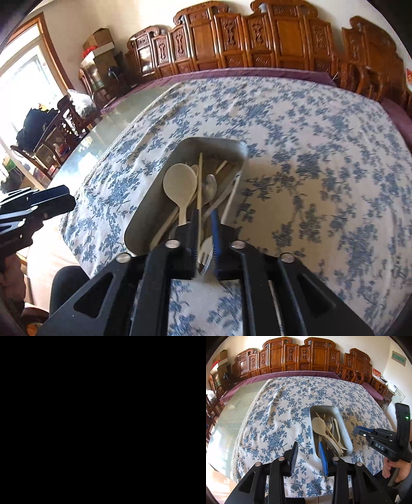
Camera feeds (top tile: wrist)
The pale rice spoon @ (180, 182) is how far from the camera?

24.4 centimeters

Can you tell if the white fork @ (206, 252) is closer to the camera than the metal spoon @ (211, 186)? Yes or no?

yes

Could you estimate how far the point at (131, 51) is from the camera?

129.4 centimeters

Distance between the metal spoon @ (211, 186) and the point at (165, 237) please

10.6 centimeters

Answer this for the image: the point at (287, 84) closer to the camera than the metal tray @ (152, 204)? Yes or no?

no

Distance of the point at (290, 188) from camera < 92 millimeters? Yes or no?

no

